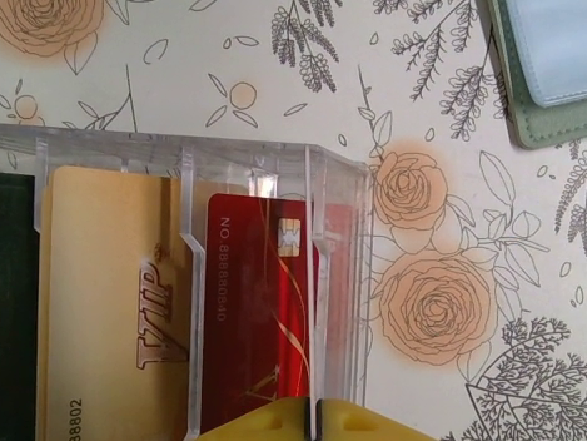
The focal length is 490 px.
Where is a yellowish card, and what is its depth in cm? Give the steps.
Position in the image: (114, 317)
Edge pixels: (39, 352), (186, 356)
Span in the image = √((186 − 39)² + (356 − 352)²) = 147 px
Real span ≈ 3.5 cm
Depth = focal length × real span / span in the image = 490 × 3.5 / 147 = 11.7 cm
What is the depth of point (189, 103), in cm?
16.8
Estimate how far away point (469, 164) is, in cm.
16.7
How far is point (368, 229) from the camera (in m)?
0.17
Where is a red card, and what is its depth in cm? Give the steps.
Position in the image: (255, 358)
Edge pixels: (204, 312), (308, 315)
Span in the image = √((308 − 204)² + (315 − 312)²) = 104 px
Real span ≈ 2.6 cm
Depth = focal length × real span / span in the image = 490 × 2.6 / 104 = 12.2 cm
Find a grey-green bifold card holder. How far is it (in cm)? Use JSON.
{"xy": [542, 127], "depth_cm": 16.3}
